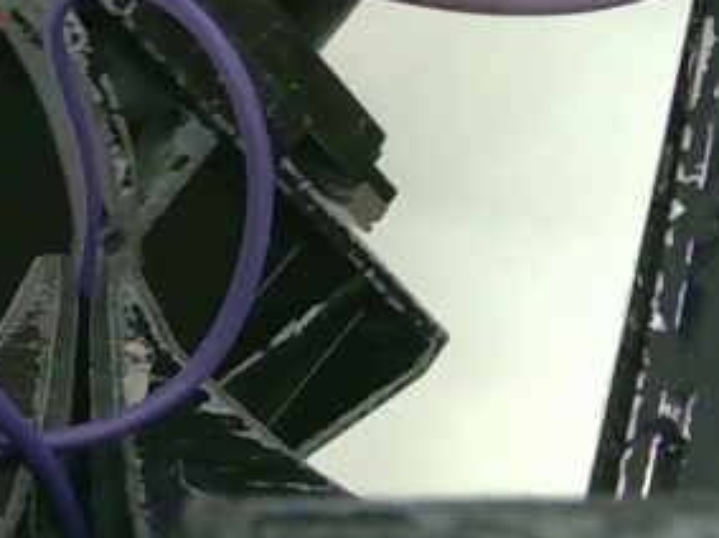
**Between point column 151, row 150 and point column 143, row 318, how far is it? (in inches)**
About 1.9 inches, straight-line.

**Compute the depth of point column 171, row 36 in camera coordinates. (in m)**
Somewhere near 0.152 meters.

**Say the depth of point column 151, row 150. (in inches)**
About 6.3 inches.

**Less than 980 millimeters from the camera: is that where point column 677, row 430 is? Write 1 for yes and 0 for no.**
1

